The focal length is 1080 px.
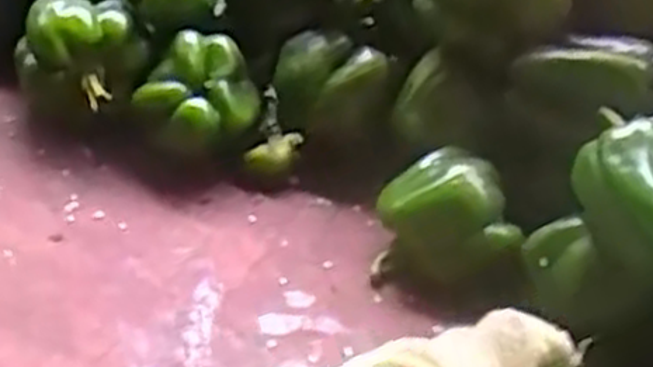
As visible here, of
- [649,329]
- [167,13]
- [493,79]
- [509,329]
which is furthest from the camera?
[167,13]

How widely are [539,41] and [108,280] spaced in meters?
0.283

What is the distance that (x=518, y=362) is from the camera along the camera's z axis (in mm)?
453

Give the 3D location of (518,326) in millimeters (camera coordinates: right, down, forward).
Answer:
(82, 61, 468)

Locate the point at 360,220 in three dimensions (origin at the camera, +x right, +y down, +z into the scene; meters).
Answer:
(0.021, 0.023, 0.677)

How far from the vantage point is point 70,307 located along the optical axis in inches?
22.91

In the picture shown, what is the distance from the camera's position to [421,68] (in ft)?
2.251

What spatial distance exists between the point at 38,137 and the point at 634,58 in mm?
372

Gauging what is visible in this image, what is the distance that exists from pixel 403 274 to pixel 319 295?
5.1 cm

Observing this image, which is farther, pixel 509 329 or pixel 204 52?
pixel 204 52

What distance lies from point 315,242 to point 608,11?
230 mm

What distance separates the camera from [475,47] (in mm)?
648

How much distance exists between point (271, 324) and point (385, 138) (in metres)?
0.156

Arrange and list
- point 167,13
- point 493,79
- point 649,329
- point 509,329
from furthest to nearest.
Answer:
point 167,13, point 493,79, point 649,329, point 509,329

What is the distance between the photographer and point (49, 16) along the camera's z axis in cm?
68.5

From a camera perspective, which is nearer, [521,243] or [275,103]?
[521,243]

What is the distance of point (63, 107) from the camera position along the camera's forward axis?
2.259 ft

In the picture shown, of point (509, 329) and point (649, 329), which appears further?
point (649, 329)

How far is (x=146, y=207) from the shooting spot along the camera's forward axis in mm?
664

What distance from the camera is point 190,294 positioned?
0.601m

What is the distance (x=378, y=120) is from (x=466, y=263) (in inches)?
4.90

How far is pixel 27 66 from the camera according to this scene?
69.0 centimetres

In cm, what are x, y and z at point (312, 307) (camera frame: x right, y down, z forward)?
(-0.8, 7.0, 61.1)
